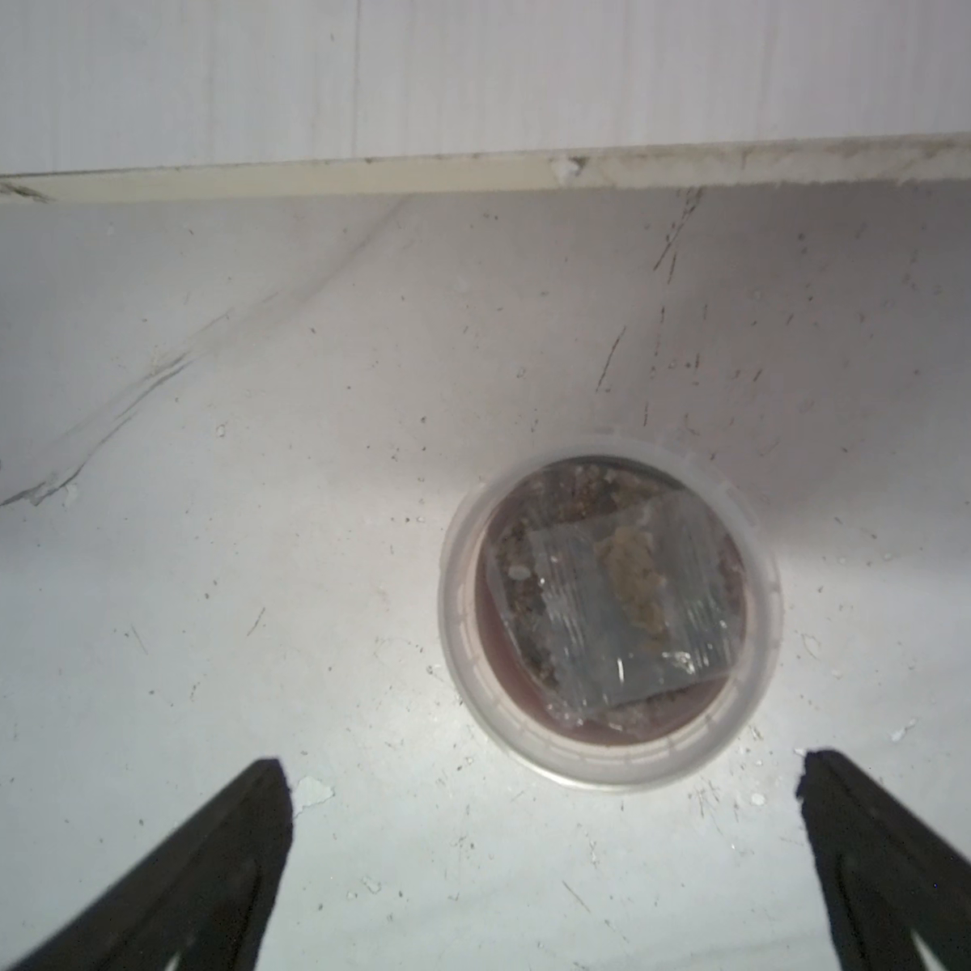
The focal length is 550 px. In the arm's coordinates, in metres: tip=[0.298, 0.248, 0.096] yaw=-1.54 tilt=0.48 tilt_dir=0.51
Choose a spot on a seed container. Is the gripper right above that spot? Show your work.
Seed container: at (609, 621)
Where the gripper would land: (568, 725)
Offset right in the picture ≈ 0.009 m
Offset up in the picture ≈ 0.022 m
Picture right, in the arm's axes = (cos(yaw), sin(yaw)) = (cos(-1.54), sin(-1.54)) = (0.031, -1.000)
Picture up, in the arm's axes = (-sin(yaw), cos(yaw)) = (1.000, 0.031)
Move = offset right * picture right + offset up * picture up = 0.009 * (0.031, -1.000) + 0.022 * (1.000, 0.031) = (0.022, -0.008) m
Target = tip + move = (0.298, 0.248) + (0.022, -0.008) = (0.320, 0.240) m
Length of the move = sqrt(0.022^2 + (-0.008)^2) = 0.023 m
Lined up (within 0.02 m)? 0.023 >= 0.02, so no
